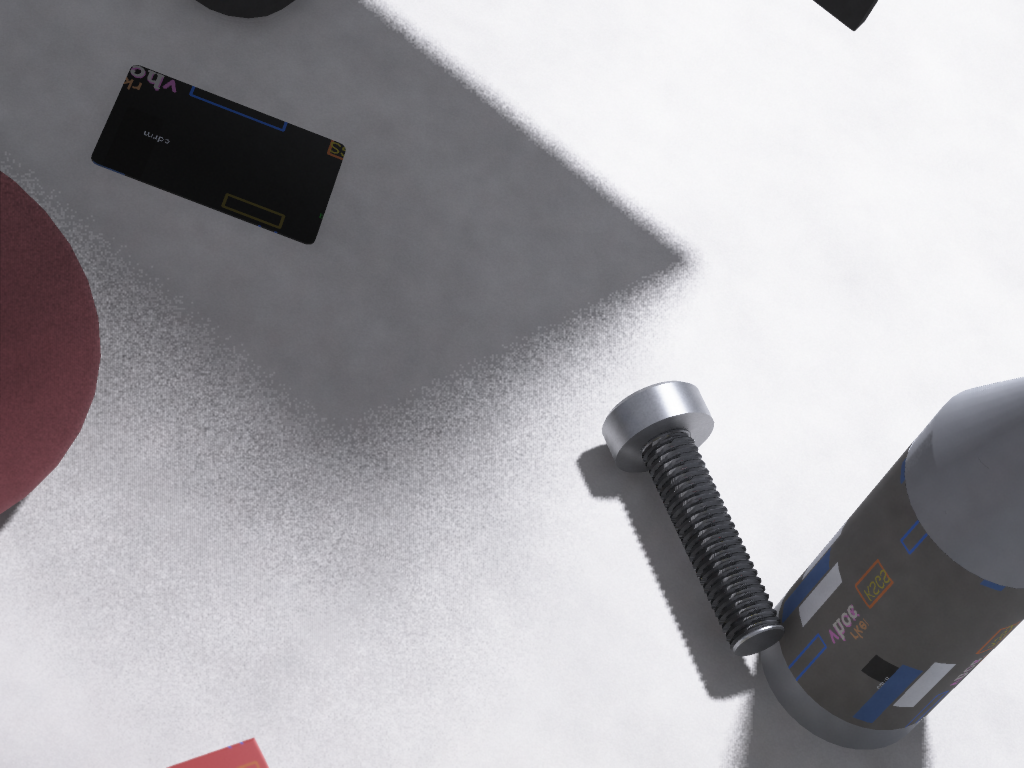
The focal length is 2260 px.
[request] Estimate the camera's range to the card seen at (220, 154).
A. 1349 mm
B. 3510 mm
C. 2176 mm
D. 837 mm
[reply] D
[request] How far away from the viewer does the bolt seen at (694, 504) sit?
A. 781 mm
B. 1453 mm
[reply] A
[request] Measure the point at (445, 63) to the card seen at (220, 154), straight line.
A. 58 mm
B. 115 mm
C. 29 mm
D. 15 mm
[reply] B
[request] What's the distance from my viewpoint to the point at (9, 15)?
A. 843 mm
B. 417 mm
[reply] A
